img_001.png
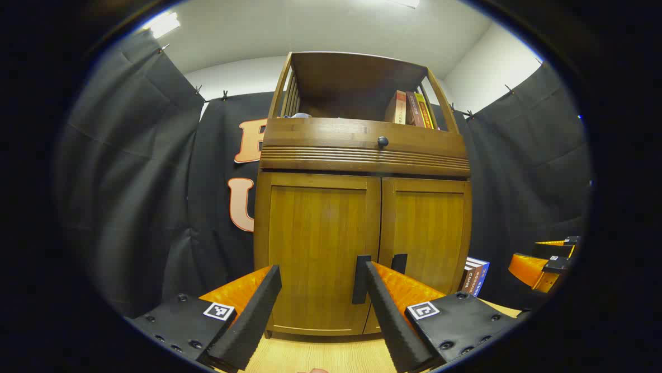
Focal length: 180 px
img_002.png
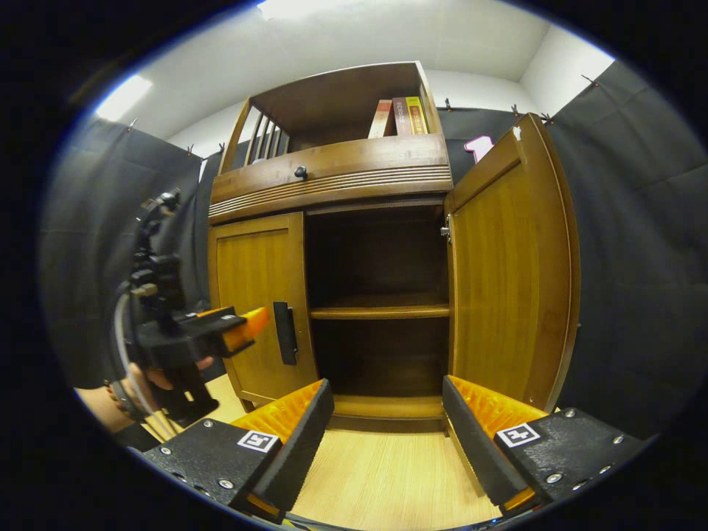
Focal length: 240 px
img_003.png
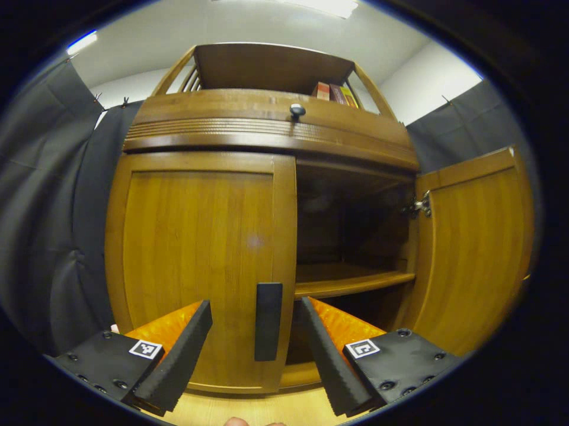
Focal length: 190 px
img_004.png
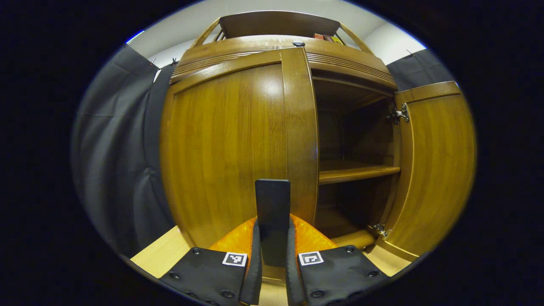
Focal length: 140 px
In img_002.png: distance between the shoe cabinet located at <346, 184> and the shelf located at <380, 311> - 0.29 m
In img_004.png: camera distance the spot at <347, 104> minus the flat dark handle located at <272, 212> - 0.26 m
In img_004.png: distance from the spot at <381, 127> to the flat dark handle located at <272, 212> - 0.40 m
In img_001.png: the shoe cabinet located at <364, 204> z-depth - 0.41 m
